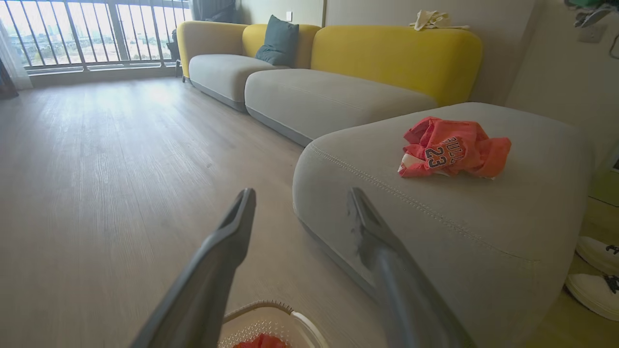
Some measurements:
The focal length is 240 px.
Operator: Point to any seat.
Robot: [435, 227]
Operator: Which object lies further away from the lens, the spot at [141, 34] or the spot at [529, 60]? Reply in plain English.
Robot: The spot at [141, 34] sits farther back.
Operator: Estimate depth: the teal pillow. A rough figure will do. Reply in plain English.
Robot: Looks like 1823 mm.
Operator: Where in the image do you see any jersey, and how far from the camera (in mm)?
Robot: [452, 150], 414 mm
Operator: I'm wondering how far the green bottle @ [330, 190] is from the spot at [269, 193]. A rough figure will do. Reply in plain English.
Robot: I don't see the green bottle anywhere in the frame.
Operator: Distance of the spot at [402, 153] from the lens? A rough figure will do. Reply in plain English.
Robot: 518 mm, roughly.
